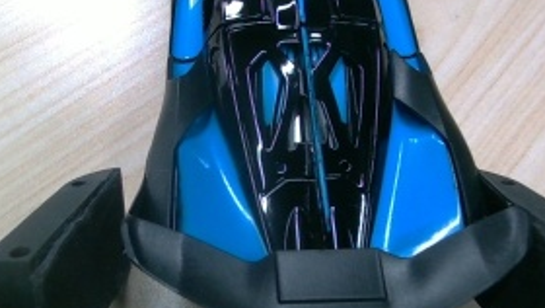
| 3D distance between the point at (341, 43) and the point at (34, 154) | 0.09 m |
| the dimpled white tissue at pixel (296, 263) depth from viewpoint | no dimpled white tissue in view |
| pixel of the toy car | (310, 115) |
